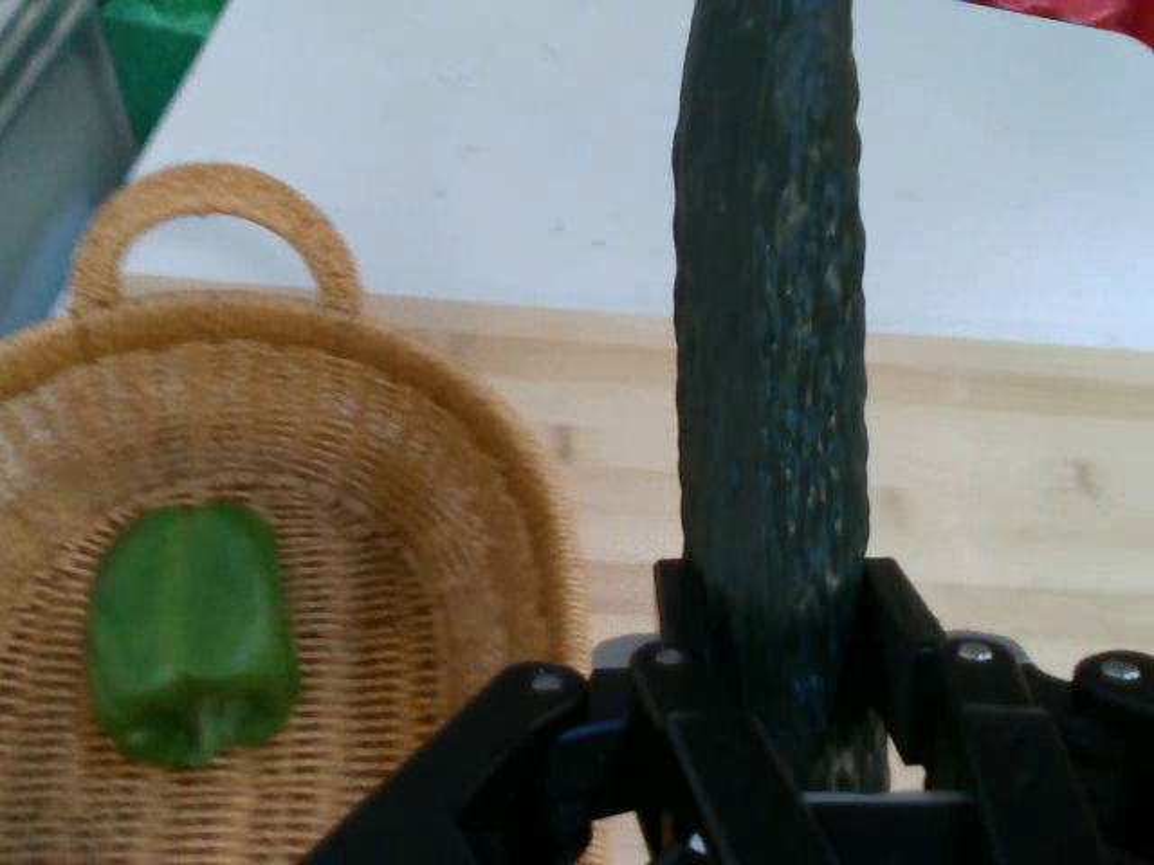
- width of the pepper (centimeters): 6.7
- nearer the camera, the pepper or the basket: pepper
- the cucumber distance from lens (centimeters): 16.2
